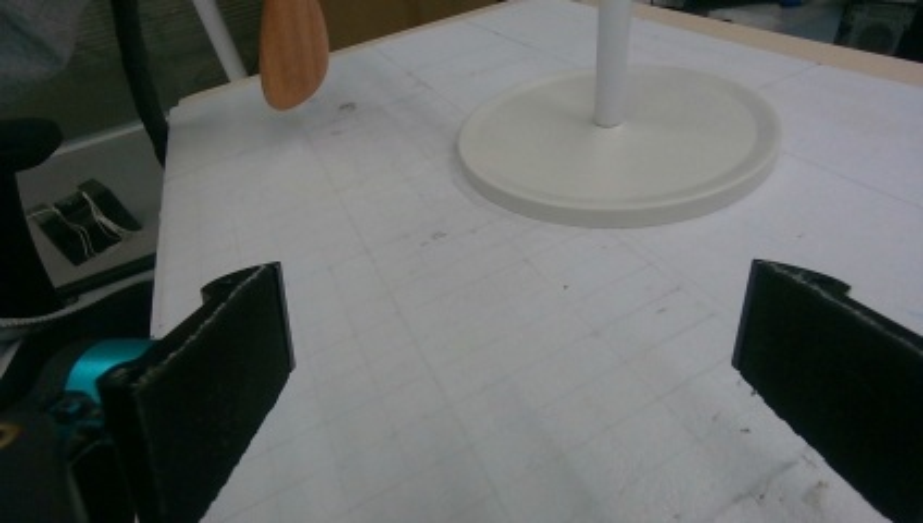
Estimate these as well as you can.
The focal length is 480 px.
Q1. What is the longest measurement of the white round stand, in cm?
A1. About 19.4 centimetres.

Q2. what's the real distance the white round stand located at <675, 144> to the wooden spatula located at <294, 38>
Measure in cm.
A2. About 29.1 centimetres.

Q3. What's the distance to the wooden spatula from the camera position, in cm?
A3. About 36.7 centimetres.

